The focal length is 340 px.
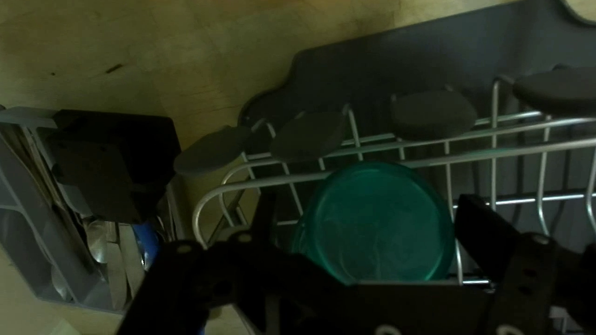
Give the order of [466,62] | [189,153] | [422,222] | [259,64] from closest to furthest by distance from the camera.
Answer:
1. [422,222]
2. [189,153]
3. [466,62]
4. [259,64]

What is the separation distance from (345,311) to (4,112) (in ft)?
1.27

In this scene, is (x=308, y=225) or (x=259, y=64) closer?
(x=308, y=225)

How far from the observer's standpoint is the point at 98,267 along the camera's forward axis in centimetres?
47.7

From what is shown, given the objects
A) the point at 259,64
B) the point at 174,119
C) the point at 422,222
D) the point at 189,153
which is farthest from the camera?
the point at 174,119

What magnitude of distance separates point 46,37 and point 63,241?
0.26 metres

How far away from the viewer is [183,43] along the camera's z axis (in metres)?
0.29

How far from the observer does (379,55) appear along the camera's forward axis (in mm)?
250

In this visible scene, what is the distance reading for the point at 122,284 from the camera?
0.45 metres

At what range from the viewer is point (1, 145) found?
347mm

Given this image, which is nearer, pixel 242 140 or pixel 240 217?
pixel 242 140

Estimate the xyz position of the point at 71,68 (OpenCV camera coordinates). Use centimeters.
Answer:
(-21.4, -9.4, 31.9)

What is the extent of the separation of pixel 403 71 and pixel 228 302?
0.671 ft

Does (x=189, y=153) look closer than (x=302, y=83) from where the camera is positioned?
Yes

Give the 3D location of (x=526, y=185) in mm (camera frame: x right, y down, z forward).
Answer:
(173, 13, 261)

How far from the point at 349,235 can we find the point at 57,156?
0.24 m

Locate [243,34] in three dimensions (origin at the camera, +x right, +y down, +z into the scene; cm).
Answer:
(-4.5, -10.7, 27.2)

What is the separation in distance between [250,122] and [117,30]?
137 mm

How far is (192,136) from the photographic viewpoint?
1.113ft

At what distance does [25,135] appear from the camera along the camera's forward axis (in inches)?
13.55

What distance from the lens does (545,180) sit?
258 millimetres

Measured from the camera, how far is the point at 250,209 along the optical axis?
326mm

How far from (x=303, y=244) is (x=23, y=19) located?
0.32 meters
